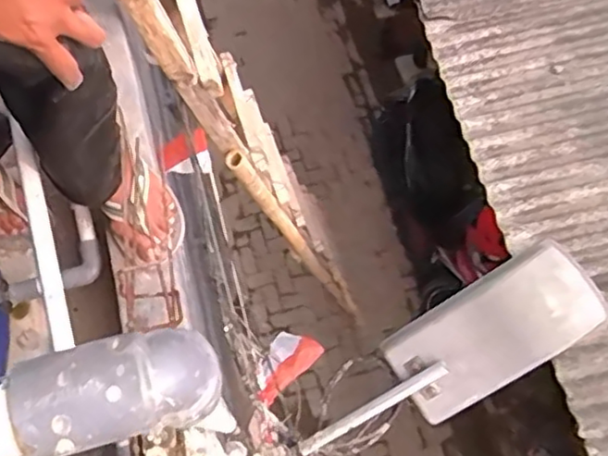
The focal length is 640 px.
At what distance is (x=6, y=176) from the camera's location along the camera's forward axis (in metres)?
1.082

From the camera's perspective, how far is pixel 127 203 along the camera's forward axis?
3.132ft

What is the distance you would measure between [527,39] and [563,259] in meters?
1.342

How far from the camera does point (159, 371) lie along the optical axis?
8.45 inches

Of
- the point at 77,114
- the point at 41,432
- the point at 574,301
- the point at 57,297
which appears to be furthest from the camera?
the point at 574,301

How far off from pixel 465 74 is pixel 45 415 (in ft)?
6.659

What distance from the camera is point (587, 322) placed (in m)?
0.903

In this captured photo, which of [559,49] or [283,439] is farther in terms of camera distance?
[559,49]

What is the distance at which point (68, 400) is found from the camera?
8.01 inches

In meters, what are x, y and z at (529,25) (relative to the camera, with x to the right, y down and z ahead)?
(0.731, -0.663, 2.102)

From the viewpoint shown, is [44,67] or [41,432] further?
[44,67]

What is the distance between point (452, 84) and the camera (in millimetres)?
2038

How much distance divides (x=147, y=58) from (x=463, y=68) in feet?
3.288

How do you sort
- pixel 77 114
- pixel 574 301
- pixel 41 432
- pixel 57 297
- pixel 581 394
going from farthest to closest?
pixel 581 394 > pixel 574 301 > pixel 57 297 > pixel 77 114 > pixel 41 432

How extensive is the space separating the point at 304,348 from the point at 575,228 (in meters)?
0.989

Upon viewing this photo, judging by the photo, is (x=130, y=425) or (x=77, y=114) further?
(x=77, y=114)

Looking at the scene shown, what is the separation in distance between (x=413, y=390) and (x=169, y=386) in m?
0.803

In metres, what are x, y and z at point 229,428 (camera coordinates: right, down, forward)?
(-0.112, 0.292, 0.966)

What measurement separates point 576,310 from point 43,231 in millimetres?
720

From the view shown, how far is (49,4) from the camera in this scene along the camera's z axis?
502 millimetres

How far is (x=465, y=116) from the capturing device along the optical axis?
2019 mm

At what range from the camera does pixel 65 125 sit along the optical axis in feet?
2.242

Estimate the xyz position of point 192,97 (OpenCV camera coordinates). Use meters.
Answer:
(-0.246, -0.289, 1.384)
